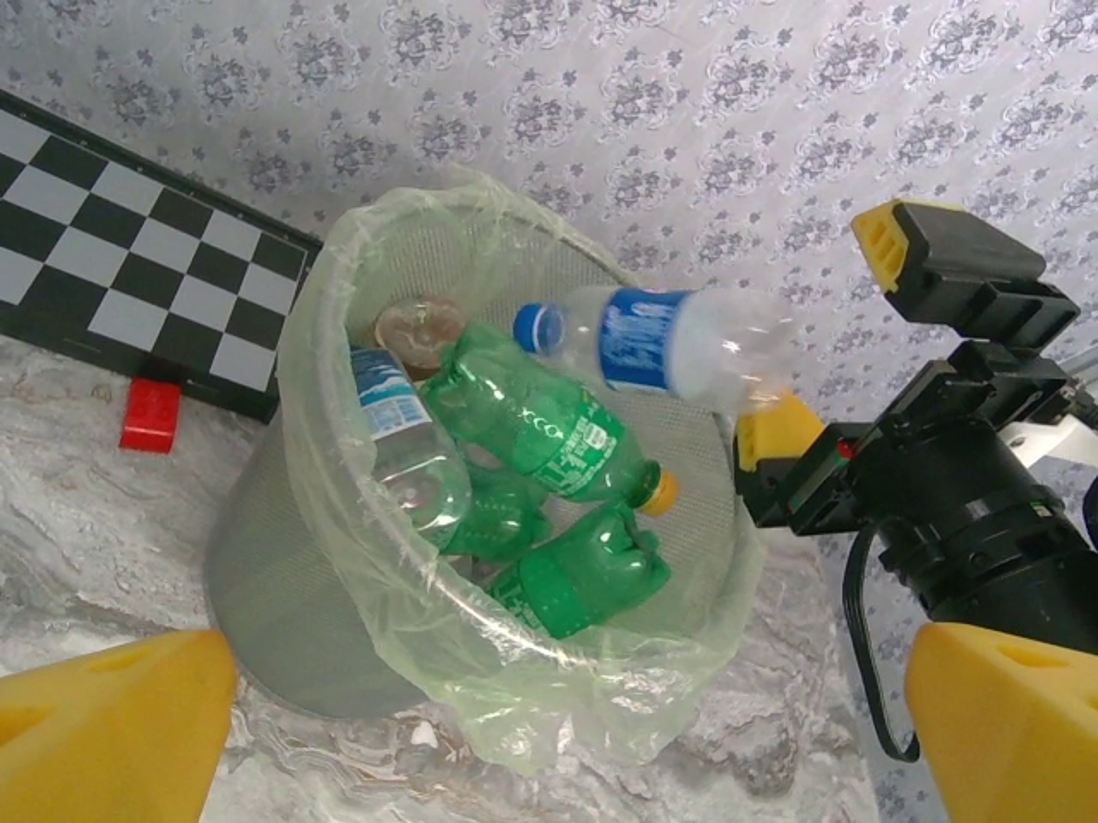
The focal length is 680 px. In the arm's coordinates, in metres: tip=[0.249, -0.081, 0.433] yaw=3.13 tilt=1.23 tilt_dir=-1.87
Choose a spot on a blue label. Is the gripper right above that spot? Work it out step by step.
Blue label: at (386, 393)
Where the gripper would land: below the image
Error right in the image ≈ 0.022 m
Error up in the image ≈ 0.175 m
Image right, in the arm's axes = (cos(yaw), sin(yaw)) = (cos(3.13), sin(3.13)) = (-1.000, 0.012)
Image up, in the arm's axes = (-sin(yaw), cos(yaw)) = (-0.012, -1.000)
Move = error right * image right + error up * image up = 0.022 * (-1.000, 0.012) + 0.175 * (-0.012, -1.000) = (-0.024, -0.175) m
Target = tip + move = (0.249, -0.081) + (-0.024, -0.175) = (0.225, -0.256) m
Distance to move = sqrt((-0.024)^2 + (-0.175)^2) = 0.177 m
Lined up (within 0.02 m)? 0.177 >= 0.02, so no
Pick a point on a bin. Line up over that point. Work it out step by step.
Bin: at (275, 566)
Where the gripper would land: below the image
Error right in the image ≈ 0.020 m
Error up in the image ≈ 0.130 m
Image right, in the arm's axes = (cos(yaw), sin(yaw)) = (cos(3.13), sin(3.13)) = (-1.000, 0.012)
Image up, in the arm's axes = (-sin(yaw), cos(yaw)) = (-0.012, -1.000)
Move = error right * image right + error up * image up = 0.020 * (-1.000, 0.012) + 0.130 * (-0.012, -1.000) = (-0.022, -0.130) m
Target = tip + move = (0.249, -0.081) + (-0.022, -0.130) = (0.227, -0.211) m
Distance to move = sqrt((-0.022)^2 + (-0.130)^2) = 0.132 m
Lined up before the move (within 0.02 m)? 0.132 >= 0.02, so no
